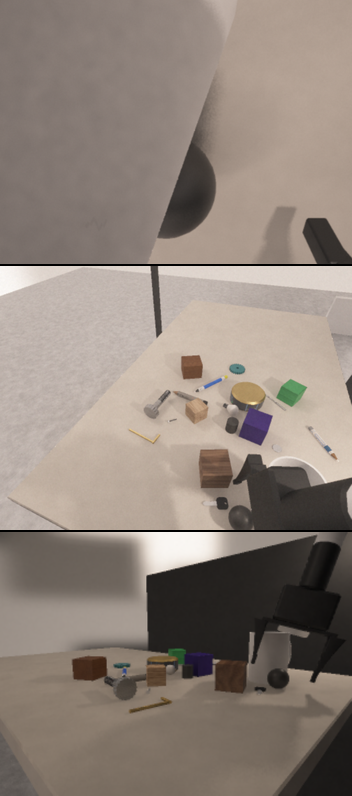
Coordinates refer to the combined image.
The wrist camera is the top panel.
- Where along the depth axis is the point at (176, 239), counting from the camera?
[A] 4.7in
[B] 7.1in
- [B]
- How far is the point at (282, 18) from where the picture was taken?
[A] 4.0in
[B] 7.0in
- [A]
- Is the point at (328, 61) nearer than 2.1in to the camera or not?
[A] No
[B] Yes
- [A]
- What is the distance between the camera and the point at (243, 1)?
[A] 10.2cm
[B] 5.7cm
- [A]
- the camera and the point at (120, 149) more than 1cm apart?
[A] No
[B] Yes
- [B]
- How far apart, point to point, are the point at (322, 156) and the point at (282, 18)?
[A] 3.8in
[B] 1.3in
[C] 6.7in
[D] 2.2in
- [D]
